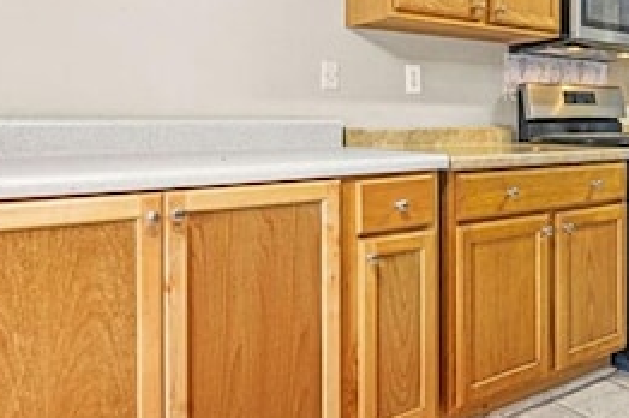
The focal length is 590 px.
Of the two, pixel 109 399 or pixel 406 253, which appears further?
pixel 406 253

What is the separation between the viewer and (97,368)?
4.66 ft

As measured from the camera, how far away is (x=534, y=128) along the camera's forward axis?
2735mm

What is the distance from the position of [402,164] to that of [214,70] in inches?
31.1

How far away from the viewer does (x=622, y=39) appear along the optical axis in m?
2.58

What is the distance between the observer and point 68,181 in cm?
129

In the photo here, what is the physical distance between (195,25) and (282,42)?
1.05 ft

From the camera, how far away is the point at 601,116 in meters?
2.92

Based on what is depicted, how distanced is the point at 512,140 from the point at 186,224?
1848 millimetres

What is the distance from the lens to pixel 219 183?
146cm

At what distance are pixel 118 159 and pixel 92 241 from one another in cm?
43

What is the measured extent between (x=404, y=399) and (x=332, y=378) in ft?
0.90

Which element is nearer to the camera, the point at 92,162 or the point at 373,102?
the point at 92,162

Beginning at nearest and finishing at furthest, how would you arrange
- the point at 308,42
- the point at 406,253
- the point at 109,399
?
1. the point at 109,399
2. the point at 406,253
3. the point at 308,42

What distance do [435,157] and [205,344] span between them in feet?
2.68

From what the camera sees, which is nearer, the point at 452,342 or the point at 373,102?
the point at 452,342

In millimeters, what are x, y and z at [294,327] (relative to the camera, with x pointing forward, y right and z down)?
(1623, -37, 288)

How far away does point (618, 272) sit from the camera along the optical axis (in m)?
2.24

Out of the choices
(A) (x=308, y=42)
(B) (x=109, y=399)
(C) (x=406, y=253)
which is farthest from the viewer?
(A) (x=308, y=42)

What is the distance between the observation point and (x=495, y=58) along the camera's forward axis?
2667mm

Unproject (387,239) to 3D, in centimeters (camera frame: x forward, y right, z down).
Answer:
(171, 22, 7)

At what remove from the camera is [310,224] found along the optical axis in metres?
1.60

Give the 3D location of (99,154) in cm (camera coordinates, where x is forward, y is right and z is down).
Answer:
(186, -62, -18)
